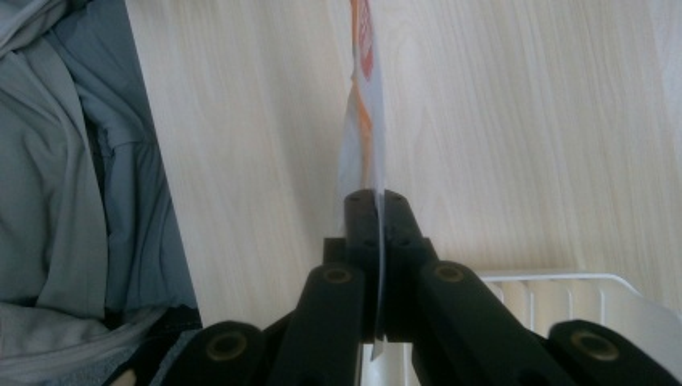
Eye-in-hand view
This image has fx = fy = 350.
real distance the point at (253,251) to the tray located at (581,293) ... 295 millimeters
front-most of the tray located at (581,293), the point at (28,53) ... the tray located at (581,293)
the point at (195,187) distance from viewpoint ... 338 millimeters
